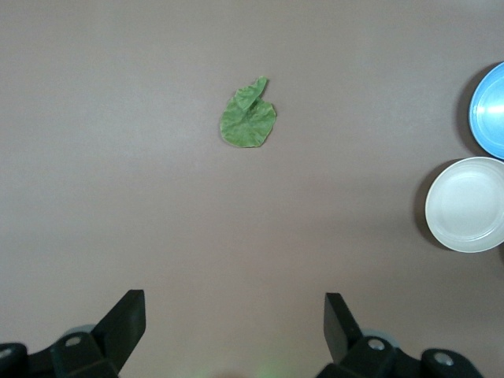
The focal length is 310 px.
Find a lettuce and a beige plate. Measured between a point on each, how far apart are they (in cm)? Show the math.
Lettuce: pixel (248, 119), depth ≈ 62.6 cm
Beige plate: pixel (467, 204), depth ≈ 62.9 cm
Gap across the image ≈ 48.7 cm
Depth gap = 62.9 − 62.6 = 0.3 cm
Straight-line distance = √(gap across the image² + depth gap²) = √(48.7² + 0.3²) = 48.7 cm
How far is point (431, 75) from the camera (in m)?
0.605
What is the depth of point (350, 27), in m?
0.597
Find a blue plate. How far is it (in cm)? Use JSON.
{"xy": [489, 111], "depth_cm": 60.5}
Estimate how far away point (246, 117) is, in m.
0.625
